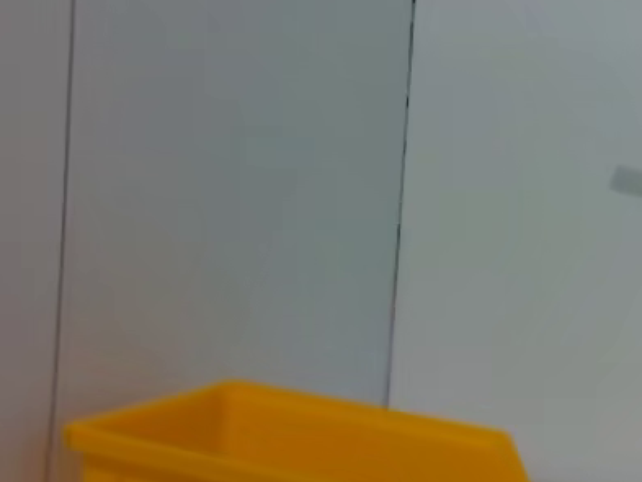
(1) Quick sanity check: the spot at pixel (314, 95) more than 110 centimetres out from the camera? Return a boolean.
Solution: False
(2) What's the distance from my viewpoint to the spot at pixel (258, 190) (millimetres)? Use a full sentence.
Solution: From where the picture was taken, the spot at pixel (258, 190) is about 677 millimetres away.
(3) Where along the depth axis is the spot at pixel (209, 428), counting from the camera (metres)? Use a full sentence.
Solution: The spot at pixel (209, 428) appears at a camera distance of 0.593 metres.
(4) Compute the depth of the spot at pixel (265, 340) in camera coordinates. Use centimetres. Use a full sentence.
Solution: The distance between the lens and the spot at pixel (265, 340) is 70.3 centimetres.
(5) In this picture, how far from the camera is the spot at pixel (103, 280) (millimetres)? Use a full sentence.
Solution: The spot at pixel (103, 280) is at a depth of 554 millimetres.
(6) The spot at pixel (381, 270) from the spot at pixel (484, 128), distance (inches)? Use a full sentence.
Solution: The spot at pixel (381, 270) and the spot at pixel (484, 128) are 5.9 inches apart.
